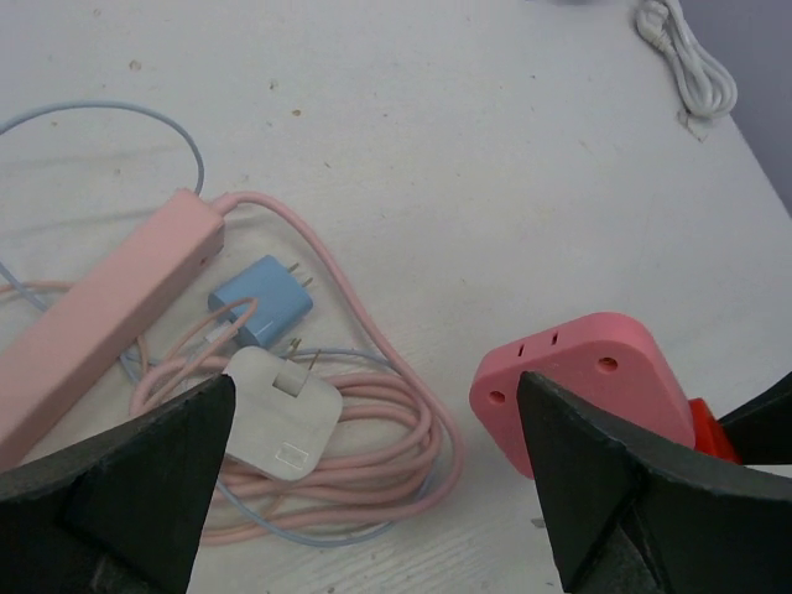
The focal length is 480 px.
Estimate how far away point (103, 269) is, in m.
0.225
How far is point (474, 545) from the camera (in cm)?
29.4
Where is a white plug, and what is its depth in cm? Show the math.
Location: (287, 415)
Edges: (247, 463), (297, 365)
Size in pixels = √((297 − 247)² + (463 − 365)²) = 110 px
Actual size ≈ 5.5 cm
Depth = focal length × actual size ÷ size in pixels = 480 × 5.5 ÷ 110 = 24.0 cm
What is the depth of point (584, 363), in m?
0.153
